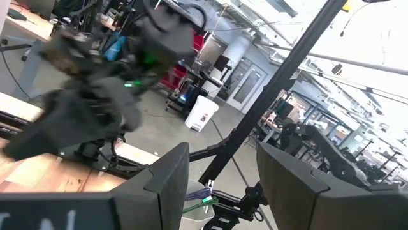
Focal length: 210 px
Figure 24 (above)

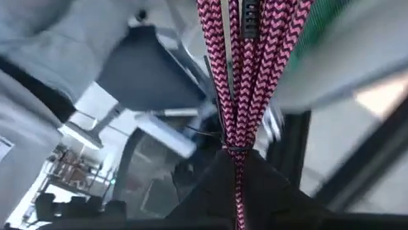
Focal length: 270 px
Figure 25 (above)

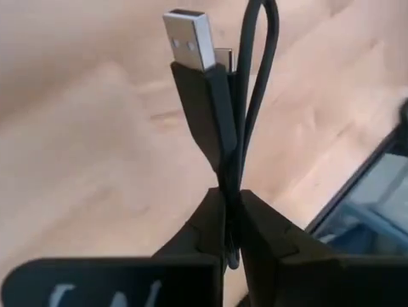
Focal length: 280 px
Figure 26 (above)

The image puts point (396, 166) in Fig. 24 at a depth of 12.3 feet.
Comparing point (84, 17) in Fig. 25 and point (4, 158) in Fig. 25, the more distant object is point (84, 17) in Fig. 25.
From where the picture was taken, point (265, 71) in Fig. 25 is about 0.3 feet away.
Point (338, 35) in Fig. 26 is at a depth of 0.7 feet.
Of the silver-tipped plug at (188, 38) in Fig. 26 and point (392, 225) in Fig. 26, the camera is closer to the silver-tipped plug at (188, 38) in Fig. 26.
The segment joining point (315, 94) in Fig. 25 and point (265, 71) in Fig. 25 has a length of 0.6 feet.
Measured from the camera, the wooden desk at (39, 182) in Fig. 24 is 1.5 feet away.
